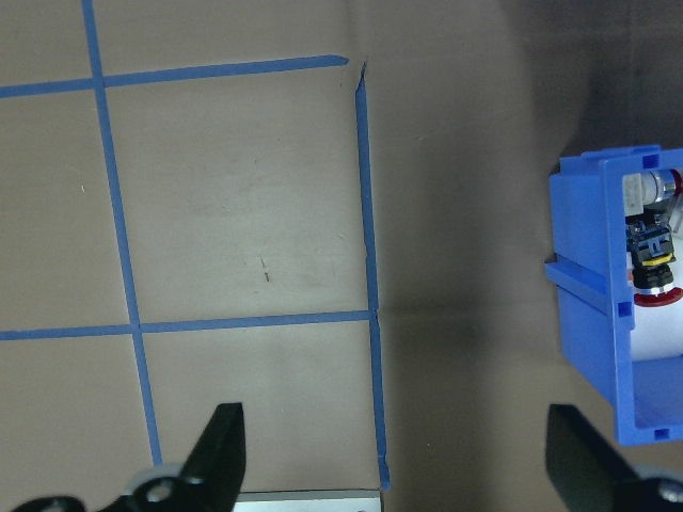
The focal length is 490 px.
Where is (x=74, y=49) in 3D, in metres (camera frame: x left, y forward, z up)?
(0.247, 0.448, 0.188)

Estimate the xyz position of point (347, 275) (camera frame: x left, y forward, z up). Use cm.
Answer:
(-0.1, 47.4, -1.8)

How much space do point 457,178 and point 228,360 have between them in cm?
28.4

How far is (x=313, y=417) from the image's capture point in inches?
19.80

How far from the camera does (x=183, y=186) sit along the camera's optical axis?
1.529 feet

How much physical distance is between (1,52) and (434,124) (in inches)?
15.86

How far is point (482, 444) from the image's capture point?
19.61 inches

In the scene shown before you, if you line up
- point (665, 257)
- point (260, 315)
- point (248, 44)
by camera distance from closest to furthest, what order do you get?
point (665, 257)
point (248, 44)
point (260, 315)

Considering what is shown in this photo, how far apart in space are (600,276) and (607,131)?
0.146 metres

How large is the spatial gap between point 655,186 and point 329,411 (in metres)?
0.354

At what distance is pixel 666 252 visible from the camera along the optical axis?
395mm

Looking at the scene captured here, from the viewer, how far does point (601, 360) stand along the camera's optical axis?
1.229 feet

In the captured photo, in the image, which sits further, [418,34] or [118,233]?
[118,233]

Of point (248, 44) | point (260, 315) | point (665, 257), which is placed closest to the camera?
point (665, 257)

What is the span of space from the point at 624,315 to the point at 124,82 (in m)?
0.454

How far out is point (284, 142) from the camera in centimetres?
45.4

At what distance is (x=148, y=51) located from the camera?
0.445 m

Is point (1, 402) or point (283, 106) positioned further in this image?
point (1, 402)

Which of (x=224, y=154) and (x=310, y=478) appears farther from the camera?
(x=310, y=478)

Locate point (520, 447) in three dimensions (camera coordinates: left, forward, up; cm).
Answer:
(-17.5, 49.7, -19.2)

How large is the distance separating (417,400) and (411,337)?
2.61 inches

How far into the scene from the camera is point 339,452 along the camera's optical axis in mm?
508

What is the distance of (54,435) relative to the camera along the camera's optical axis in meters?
0.523
